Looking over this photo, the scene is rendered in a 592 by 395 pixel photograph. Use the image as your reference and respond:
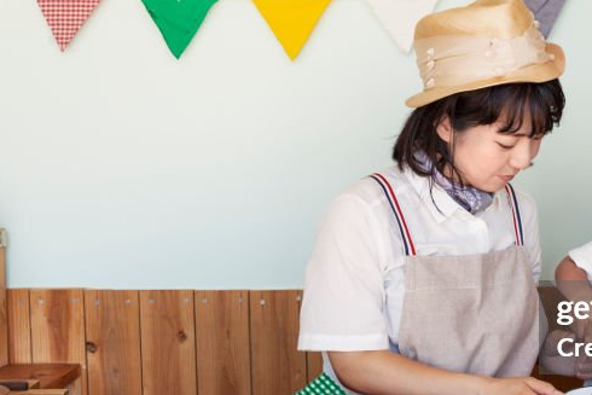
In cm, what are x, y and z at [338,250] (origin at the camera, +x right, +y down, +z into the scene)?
(9, 11, 211)

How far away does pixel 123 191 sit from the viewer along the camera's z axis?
3.17m

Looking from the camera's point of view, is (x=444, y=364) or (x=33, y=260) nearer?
(x=444, y=364)

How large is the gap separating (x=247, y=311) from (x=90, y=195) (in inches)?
23.6

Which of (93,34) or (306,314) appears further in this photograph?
(93,34)

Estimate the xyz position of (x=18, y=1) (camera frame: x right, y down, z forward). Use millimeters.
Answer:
(-831, -593, 3155)

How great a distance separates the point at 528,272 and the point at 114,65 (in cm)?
147

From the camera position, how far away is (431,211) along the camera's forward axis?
223 centimetres

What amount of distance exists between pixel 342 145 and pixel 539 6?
726mm

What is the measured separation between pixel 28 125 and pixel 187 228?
0.58 meters

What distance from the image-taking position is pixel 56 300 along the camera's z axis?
10.5 feet

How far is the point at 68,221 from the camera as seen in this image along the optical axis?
10.5ft

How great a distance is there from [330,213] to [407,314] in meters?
0.28

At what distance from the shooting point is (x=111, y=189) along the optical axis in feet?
10.4

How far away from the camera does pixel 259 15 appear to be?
306 cm

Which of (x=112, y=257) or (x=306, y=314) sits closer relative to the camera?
(x=306, y=314)

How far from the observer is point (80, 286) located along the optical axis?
3.21 meters

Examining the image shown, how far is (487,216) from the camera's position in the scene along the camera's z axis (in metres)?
2.32

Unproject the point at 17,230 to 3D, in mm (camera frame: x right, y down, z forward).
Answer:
(-849, 100, 3214)

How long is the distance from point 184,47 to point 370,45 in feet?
1.84

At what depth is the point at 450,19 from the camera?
208cm
